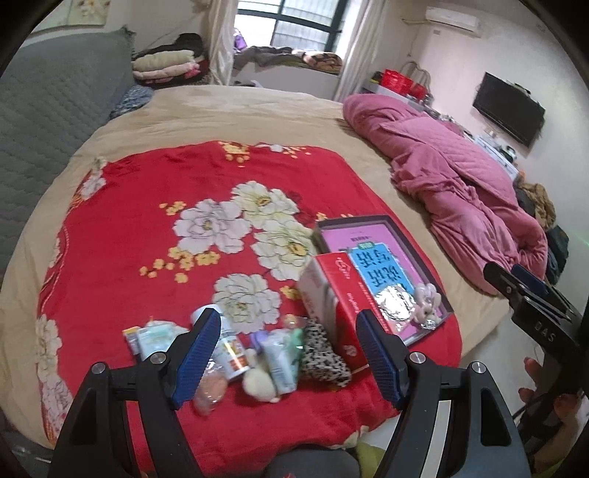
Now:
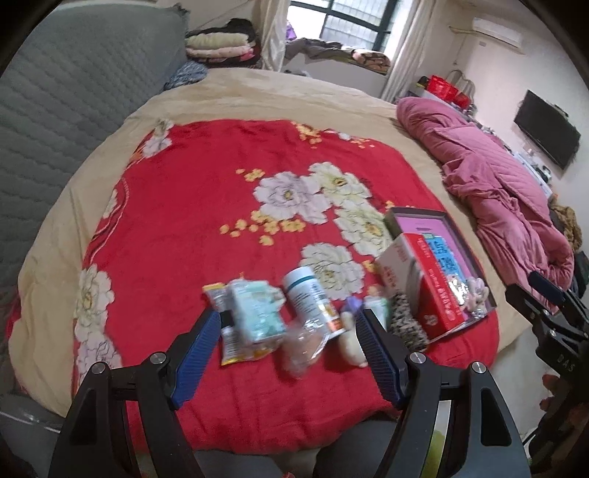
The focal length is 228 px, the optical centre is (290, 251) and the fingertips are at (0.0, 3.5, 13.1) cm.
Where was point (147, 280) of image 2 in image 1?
[83, 326]
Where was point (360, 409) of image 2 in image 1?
[273, 443]
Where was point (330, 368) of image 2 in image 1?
[241, 404]
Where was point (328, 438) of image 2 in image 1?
[251, 467]
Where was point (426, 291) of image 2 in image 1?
[342, 319]
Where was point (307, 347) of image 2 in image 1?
[208, 387]
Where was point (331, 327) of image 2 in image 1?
[235, 365]
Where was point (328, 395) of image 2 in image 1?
[240, 429]
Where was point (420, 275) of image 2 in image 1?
[335, 302]
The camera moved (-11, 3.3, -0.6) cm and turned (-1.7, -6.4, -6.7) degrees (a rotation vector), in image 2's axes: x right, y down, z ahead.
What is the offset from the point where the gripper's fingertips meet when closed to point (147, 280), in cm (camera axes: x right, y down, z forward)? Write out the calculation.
Same point in image 1: (83, 326)
Lens distortion: too large to triangulate
Estimated depth ≈ 28.7 cm
Right of the camera ≈ -21.3 cm
Down from the camera ≈ 4.3 cm
From the fingertips = (right, down, depth) − fingertips = (-21.3, 4.3, 28.7) − (0.0, 3.5, 13.1) = (-21.3, 0.8, 15.6) cm
Would closing now pinch that exact spot? no
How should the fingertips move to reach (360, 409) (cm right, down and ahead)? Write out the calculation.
Same point in image 1: (273, 443)
Lens distortion: too large to triangulate
Estimated depth ≈ 22.4 cm
Right of the camera ≈ 8.7 cm
Down from the camera ≈ 19.6 cm
From the fingertips = (right, down, depth) − fingertips = (8.7, 19.6, 22.4) − (0.0, 3.5, 13.1) = (8.7, 16.1, 9.3) cm
Would closing now pinch that exact spot? no
